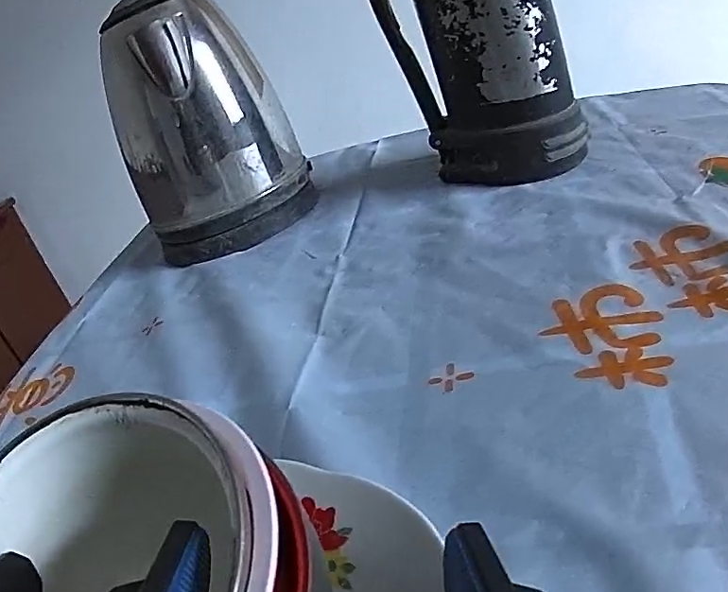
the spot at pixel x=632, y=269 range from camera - 11.9 in.
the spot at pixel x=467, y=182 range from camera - 18.6 in.
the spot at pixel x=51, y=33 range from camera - 67.0 in.
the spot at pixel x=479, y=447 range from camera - 8.9 in.
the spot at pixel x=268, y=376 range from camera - 12.3 in.
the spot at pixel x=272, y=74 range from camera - 67.9 in.
